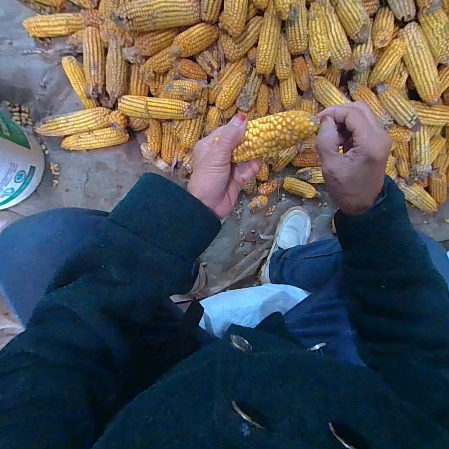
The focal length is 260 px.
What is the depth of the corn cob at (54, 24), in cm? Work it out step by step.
Edge pixels: (24, 27), (85, 22)
True size ≈ 14.8 cm
Size in the image = √((85 - 24)² + (27 - 22)²) = 61 px
Distance = focal length × true size / size in the image = 260 × 14.8 / 61 = 63.1 cm
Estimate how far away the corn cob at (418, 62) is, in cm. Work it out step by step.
Edge pixels: (405, 26), (436, 102)
True size ≈ 19.3 cm
Size in the image = √((436 - 405)² + (102 - 26)²) = 82 px
Distance = focal length × true size / size in the image = 260 × 19.3 / 82 = 61.2 cm
